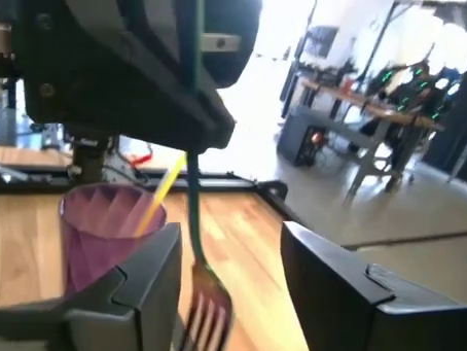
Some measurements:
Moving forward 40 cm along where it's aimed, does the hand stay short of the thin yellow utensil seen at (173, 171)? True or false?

False.

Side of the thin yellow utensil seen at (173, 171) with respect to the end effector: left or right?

Looks like left.

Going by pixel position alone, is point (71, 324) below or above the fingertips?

In the photo, point (71, 324) is below the fingertips.

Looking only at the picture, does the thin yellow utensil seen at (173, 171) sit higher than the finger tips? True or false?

True.

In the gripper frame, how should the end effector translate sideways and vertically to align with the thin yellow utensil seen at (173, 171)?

Move 4.1 cm to the left and 4.0 cm down.

